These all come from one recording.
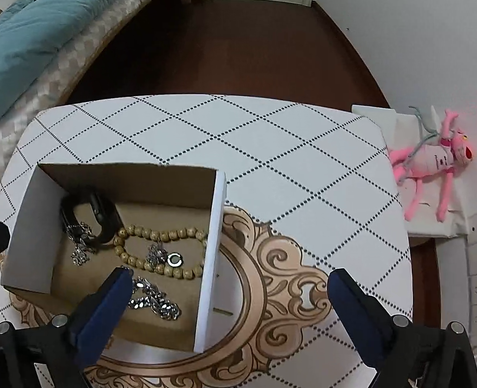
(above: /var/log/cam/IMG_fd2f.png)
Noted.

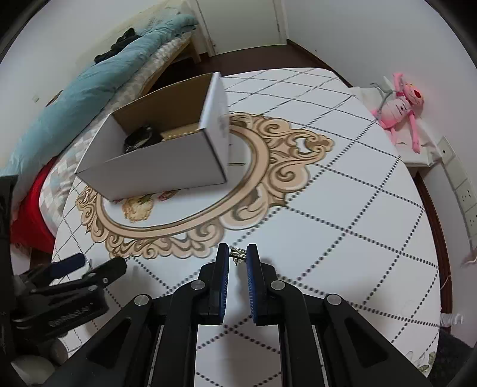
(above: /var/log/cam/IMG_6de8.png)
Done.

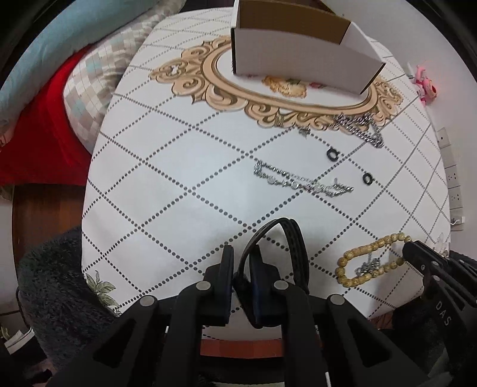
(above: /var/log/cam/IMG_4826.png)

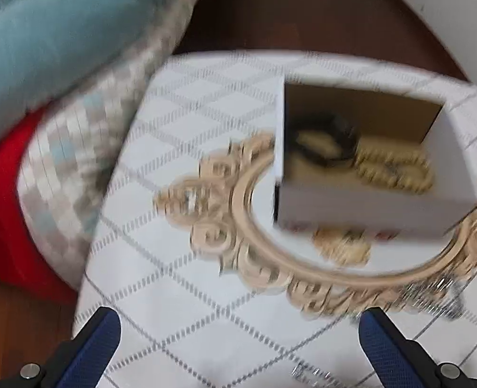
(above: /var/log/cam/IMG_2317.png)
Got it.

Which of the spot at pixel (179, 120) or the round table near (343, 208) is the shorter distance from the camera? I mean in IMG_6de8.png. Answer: the round table near (343, 208)
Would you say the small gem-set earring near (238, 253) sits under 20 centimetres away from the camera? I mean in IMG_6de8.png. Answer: yes
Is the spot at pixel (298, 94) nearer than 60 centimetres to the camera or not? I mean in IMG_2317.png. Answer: yes
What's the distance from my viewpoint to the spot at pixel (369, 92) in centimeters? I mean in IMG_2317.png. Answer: around 25.1 centimetres
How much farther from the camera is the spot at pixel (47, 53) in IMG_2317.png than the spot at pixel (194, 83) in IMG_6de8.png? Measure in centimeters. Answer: 8.9 centimetres
